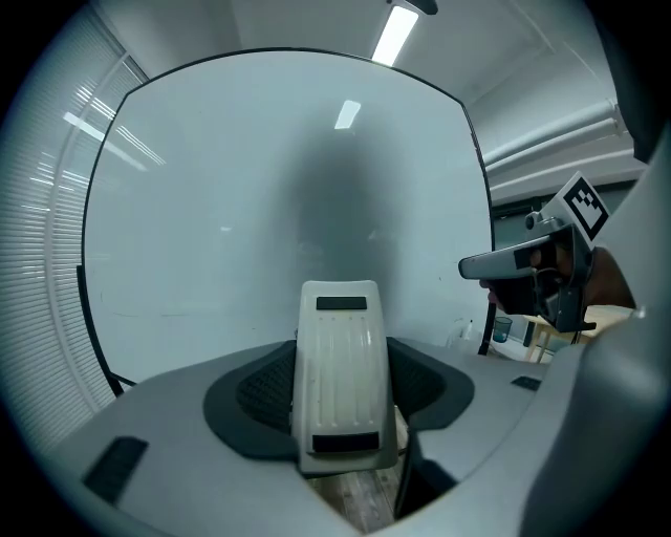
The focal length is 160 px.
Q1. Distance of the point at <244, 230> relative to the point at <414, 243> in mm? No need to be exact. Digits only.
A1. 315

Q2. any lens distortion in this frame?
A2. Yes, it's a wide fisheye view with curved lines and dark corners.

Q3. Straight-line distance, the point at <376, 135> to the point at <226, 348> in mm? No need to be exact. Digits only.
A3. 507

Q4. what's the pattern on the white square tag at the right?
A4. black and white pixelated marker

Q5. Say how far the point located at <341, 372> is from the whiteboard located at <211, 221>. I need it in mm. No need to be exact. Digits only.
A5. 285

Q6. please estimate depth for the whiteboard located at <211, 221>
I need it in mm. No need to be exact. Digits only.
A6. 216

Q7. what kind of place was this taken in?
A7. It's an indoor room with a big whiteboard, window blinds and ceiling lights.

